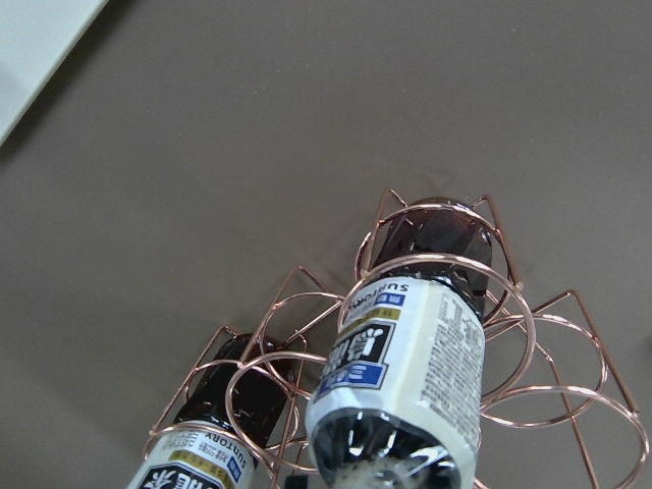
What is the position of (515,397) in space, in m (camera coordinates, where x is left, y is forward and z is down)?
(-0.156, 0.388, 0.128)

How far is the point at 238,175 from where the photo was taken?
1.074 feet

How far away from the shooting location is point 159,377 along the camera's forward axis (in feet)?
1.337

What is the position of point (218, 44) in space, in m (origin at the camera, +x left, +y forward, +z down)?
(0.068, 0.293, -0.124)

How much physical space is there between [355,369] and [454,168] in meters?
0.187

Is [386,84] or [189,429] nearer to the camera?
[189,429]

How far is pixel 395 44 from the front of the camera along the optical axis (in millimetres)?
286

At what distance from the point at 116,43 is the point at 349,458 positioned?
28.1 cm

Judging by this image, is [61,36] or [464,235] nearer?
[464,235]

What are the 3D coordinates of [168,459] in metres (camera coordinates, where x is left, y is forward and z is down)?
(0.088, 0.261, 0.120)

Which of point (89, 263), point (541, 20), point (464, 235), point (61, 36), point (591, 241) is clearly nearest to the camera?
point (464, 235)

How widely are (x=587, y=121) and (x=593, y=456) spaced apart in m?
0.294

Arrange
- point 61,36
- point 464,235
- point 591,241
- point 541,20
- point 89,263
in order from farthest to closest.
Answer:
point 89,263 → point 591,241 → point 61,36 → point 541,20 → point 464,235

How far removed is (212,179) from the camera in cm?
33.0

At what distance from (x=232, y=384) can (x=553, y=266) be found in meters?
0.237

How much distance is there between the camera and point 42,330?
0.397 metres

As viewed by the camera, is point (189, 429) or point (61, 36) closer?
point (189, 429)

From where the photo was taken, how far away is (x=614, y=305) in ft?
1.137

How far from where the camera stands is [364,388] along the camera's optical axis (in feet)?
0.535

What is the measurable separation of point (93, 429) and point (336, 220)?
1.028 feet

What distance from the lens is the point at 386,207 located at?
0.328m

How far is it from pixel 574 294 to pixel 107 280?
35.4 centimetres

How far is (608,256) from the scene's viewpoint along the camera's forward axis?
0.331 meters
